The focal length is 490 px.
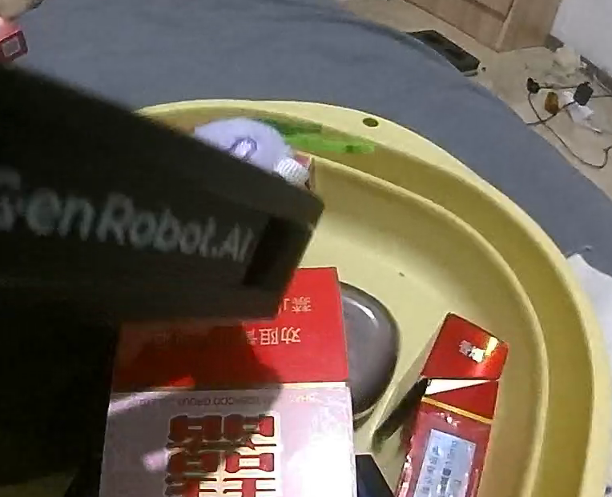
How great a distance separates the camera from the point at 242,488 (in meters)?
0.09

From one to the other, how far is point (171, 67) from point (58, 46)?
3.69 inches

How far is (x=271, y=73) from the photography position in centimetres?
30.9

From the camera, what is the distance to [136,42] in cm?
31.7

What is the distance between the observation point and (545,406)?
0.501 ft

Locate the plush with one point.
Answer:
(239, 136)

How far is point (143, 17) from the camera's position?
34.1 cm

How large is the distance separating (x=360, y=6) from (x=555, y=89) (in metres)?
0.66

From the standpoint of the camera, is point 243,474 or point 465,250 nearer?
point 243,474

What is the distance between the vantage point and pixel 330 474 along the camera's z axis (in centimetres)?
9.2

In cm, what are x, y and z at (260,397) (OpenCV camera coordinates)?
(-1.0, 3.2, 10.4)

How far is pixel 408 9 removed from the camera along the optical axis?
1.54 meters

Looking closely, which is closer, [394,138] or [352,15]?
[394,138]

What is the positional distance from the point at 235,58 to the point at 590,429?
0.960ft

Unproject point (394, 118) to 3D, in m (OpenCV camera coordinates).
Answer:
(0.057, -0.082, 0.301)

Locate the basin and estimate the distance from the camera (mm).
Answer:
(541, 272), 183 mm

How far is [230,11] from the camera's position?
35.8 centimetres

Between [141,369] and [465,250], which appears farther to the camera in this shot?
[465,250]

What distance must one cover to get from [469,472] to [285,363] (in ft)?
0.25
